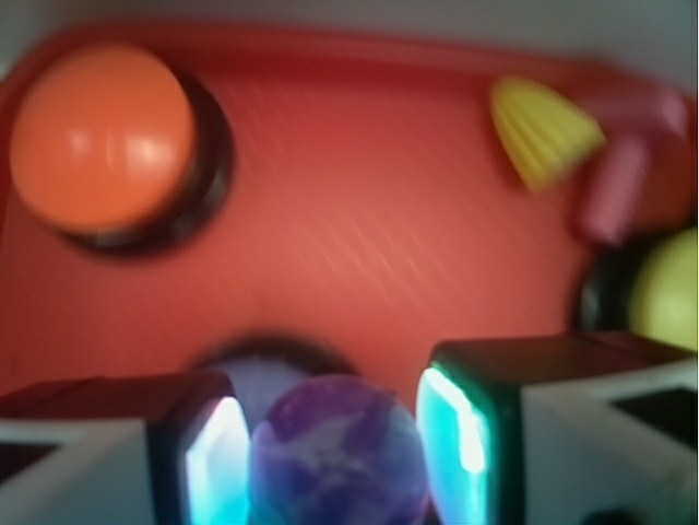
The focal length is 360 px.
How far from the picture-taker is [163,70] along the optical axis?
0.120 meters

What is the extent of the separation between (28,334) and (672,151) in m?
0.306

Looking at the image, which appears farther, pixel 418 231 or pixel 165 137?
pixel 418 231

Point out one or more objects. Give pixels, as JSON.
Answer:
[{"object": "small glossy purple ball", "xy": [335, 451]}]

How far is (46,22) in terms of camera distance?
5.67 inches

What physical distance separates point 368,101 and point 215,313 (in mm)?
112

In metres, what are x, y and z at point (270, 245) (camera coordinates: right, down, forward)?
(-0.026, -0.009, 0.150)

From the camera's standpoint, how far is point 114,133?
0.116m

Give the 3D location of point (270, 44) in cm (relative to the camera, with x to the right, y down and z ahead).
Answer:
(-2.5, -9.1, 14.3)

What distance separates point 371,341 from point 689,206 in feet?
0.537

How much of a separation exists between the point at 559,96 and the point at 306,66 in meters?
0.107

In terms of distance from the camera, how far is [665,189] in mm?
152

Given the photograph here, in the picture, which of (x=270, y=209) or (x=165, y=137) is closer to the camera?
(x=165, y=137)

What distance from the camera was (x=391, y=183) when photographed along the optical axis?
0.152 m

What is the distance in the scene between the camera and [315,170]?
15.3 cm

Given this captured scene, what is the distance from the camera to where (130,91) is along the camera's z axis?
0.118 metres

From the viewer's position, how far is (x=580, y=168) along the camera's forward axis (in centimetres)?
15.2
